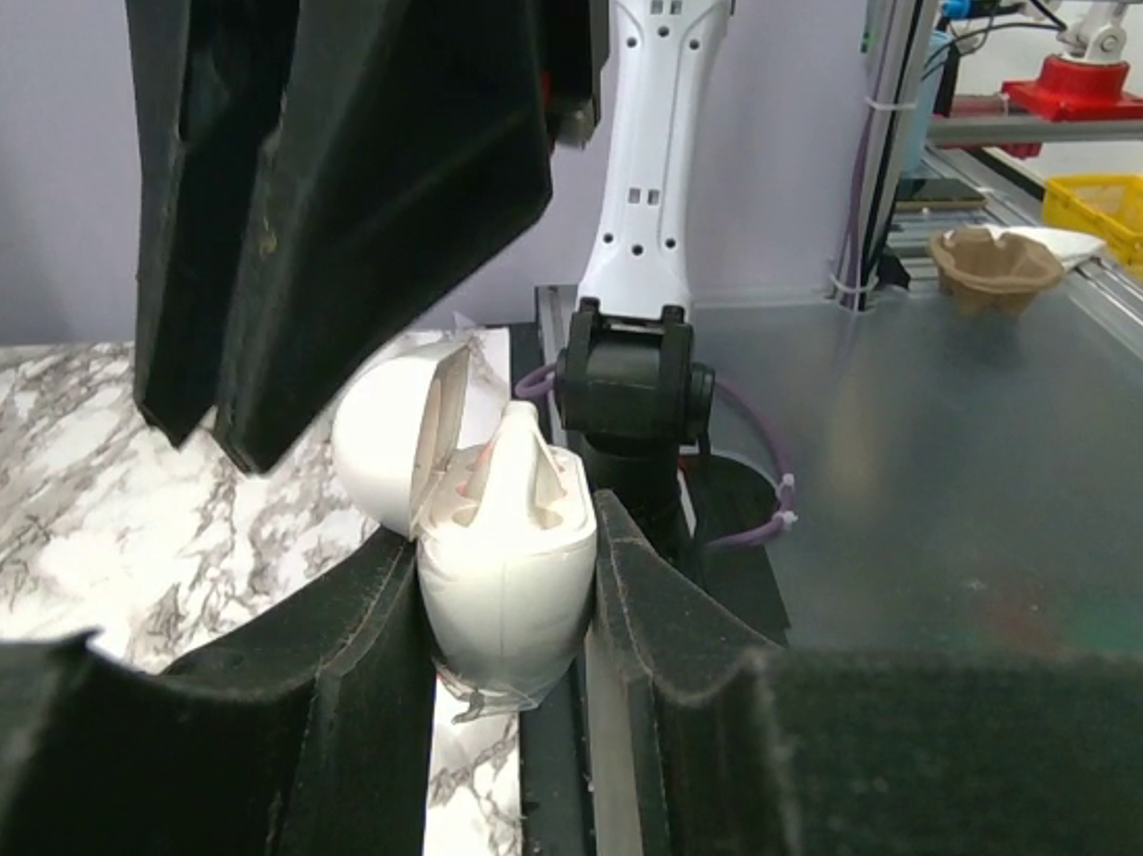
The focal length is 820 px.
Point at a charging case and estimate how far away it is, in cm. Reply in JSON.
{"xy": [499, 514], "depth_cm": 10.2}
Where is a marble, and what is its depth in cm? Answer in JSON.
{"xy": [57, 522], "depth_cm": 54.0}
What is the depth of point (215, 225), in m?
0.14
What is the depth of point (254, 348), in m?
0.13
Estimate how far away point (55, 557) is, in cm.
51.3
